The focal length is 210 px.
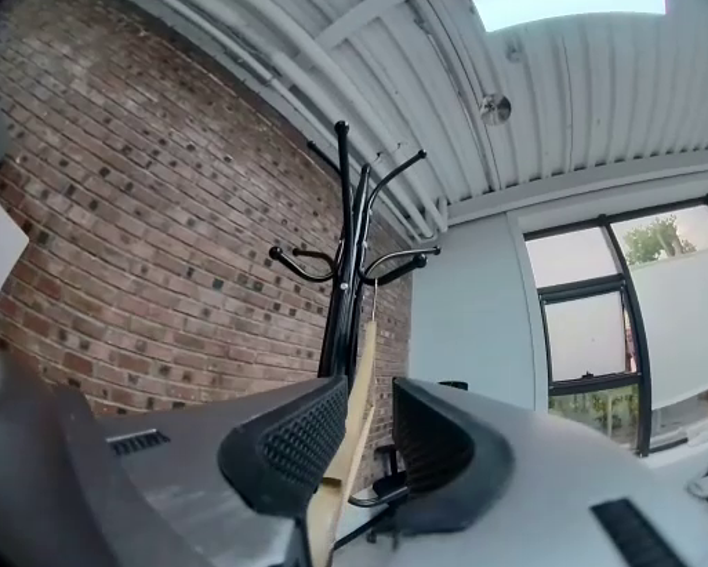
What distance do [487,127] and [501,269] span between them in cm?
122.6

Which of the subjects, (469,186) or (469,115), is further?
(469,186)

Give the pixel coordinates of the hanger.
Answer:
(356, 384)

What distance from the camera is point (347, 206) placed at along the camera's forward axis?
0.318 meters

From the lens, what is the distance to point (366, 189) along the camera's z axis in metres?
0.475

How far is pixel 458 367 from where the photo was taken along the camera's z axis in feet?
5.156

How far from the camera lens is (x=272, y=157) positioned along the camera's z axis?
0.971 meters

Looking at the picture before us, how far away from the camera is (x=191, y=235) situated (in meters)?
0.670

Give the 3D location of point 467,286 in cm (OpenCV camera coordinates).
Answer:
(103.9, 3.6, 176.4)

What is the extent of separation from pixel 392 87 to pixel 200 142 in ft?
4.135

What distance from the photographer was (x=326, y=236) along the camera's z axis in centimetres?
123.4

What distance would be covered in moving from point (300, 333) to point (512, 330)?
158.9cm

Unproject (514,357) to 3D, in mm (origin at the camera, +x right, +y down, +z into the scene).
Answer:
(1230, 604, 1328)

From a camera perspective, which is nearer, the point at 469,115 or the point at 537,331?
the point at 469,115

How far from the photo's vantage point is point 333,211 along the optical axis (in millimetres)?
1309

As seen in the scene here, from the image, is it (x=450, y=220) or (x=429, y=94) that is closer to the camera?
(x=429, y=94)

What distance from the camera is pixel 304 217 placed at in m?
1.117

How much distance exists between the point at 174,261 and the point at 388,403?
5.426 feet

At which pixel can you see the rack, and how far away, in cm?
(336,286), 34.5 cm
